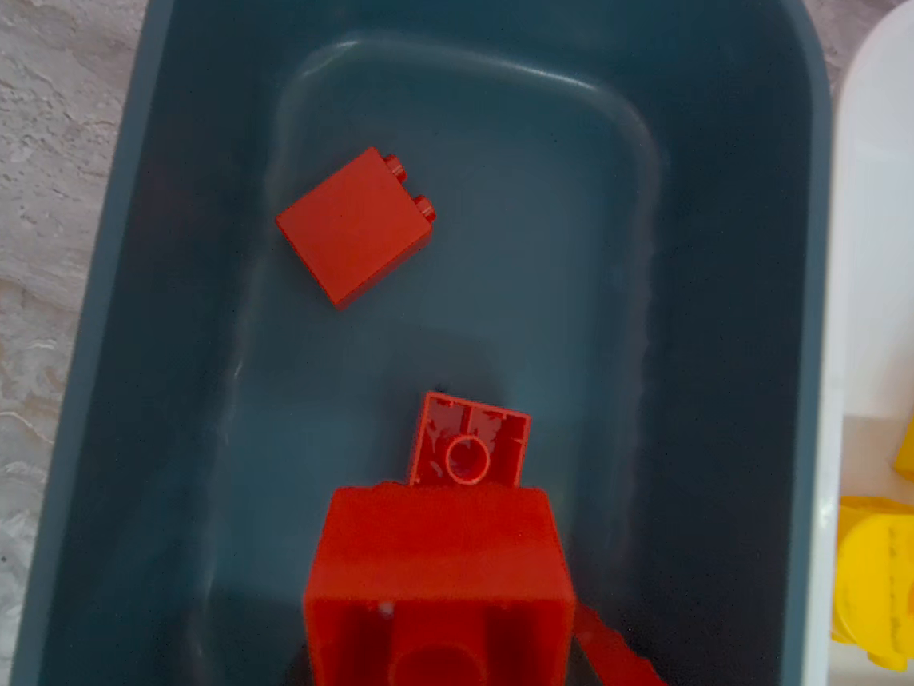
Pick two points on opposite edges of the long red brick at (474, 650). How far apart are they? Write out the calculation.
Physical span: about 3.2 cm
Endpoints: (309, 650), (568, 650)
Apparent span = 568 - 309 = 259 px
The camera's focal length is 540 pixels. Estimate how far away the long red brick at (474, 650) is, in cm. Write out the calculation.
Depth = focal length * physical span / apparent span = 540 * 3.2 / 259 = 6.7 cm
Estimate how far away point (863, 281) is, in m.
0.202
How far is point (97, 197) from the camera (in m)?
0.178
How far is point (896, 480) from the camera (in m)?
0.196
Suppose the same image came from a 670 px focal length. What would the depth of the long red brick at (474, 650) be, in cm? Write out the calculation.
Depth = focal length * physical span / apparent span = 670 * 3.2 / 259 = 8.3 cm
